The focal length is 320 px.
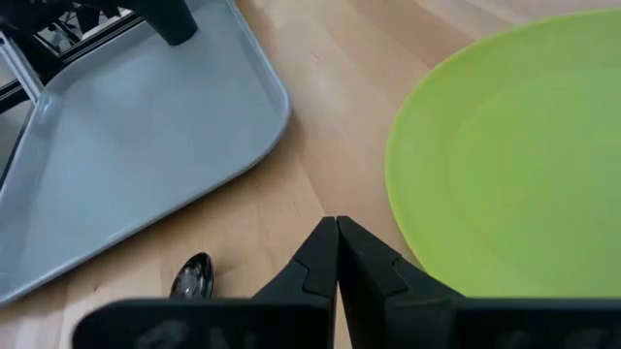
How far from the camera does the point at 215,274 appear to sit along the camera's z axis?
0.233m

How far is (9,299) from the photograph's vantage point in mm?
269

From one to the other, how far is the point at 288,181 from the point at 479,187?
0.141m

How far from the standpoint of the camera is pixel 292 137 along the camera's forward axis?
11.48 inches

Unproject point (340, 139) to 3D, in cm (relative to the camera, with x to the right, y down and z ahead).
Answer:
(2.5, -3.1, 27.1)

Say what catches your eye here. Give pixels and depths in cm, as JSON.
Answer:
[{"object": "counter", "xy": [330, 154], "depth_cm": 26.4}]

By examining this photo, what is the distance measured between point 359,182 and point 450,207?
0.066 metres

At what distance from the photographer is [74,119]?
47.1cm

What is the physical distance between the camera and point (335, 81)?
0.317m

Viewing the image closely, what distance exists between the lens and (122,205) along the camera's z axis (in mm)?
317

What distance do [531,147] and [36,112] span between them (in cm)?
62.9

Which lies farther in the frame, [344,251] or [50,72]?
[50,72]

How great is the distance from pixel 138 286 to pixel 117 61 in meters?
0.457

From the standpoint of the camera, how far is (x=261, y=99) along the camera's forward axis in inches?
13.38

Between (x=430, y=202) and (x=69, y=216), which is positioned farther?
(x=69, y=216)

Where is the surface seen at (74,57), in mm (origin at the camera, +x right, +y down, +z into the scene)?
(-441, -218, 578)

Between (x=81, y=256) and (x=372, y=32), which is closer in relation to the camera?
(x=81, y=256)

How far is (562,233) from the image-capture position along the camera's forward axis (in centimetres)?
17.3
